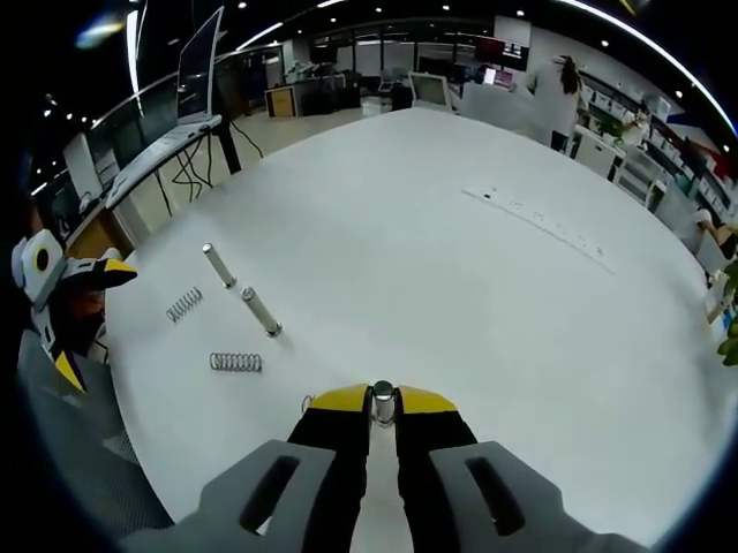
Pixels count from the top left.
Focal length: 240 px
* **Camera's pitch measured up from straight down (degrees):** 40
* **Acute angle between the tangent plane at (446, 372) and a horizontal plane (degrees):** 0
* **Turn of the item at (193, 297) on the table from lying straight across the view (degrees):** 45
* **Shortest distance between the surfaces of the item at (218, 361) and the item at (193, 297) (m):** 0.078
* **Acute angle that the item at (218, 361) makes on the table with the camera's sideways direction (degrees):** 3
